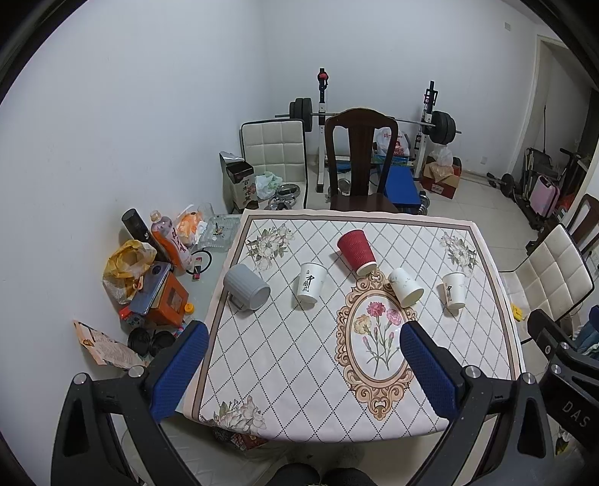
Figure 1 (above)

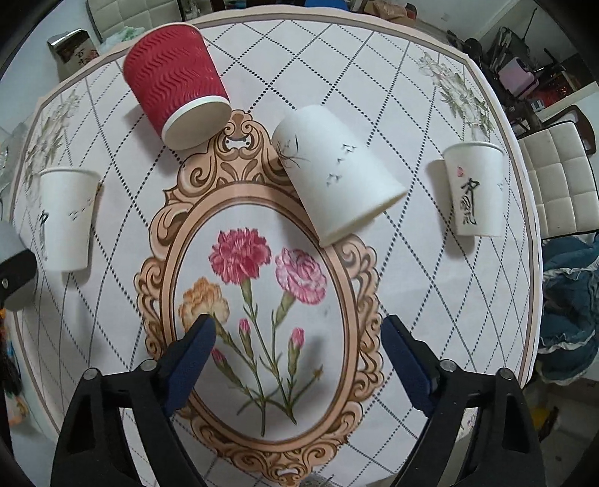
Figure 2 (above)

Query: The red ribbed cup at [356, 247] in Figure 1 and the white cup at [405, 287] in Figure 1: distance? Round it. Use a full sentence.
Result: The red ribbed cup at [356, 247] in Figure 1 and the white cup at [405, 287] in Figure 1 sit about 17 cm from each other.
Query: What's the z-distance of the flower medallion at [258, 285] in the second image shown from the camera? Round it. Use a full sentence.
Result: The range from the camera to the flower medallion at [258, 285] in the second image shown is 18 cm.
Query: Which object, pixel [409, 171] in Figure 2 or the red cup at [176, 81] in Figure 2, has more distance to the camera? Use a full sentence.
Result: Between pixel [409, 171] in Figure 2 and the red cup at [176, 81] in Figure 2, the one lying at greater depth is pixel [409, 171] in Figure 2.
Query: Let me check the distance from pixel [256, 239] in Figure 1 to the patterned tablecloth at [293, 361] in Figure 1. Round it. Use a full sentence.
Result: Measured point to point, pixel [256, 239] in Figure 1 and the patterned tablecloth at [293, 361] in Figure 1 are 41 cm apart.
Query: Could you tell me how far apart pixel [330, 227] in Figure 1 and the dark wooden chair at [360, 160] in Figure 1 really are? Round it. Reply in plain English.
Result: Straight-line distance, pixel [330, 227] in Figure 1 to the dark wooden chair at [360, 160] in Figure 1: 70 cm.
